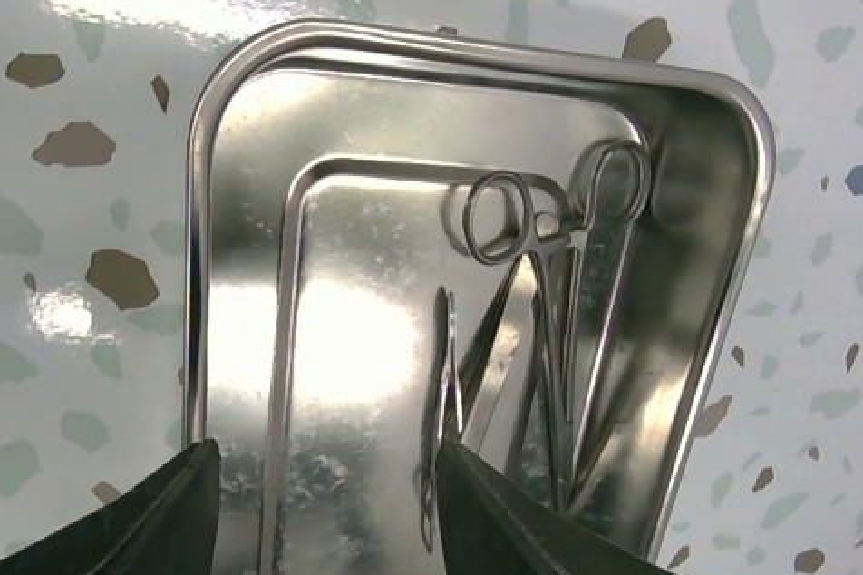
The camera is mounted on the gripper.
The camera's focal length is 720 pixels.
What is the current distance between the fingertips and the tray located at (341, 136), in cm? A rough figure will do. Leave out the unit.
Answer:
10
